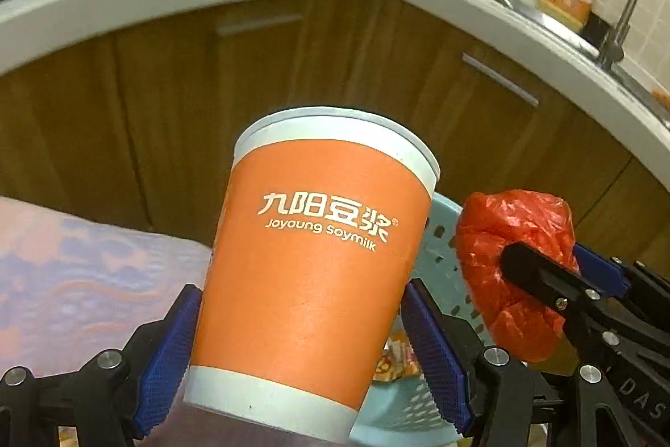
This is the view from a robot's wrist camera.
The span of the orange paper cup from edge to edge is 6.1 centimeters.
Along the camera's viewing axis, the red plastic bag is 12.5 centimeters out.
distance from the red plastic bag located at (520, 325) to the orange paper cup located at (328, 197) is roughly 10.8 centimeters
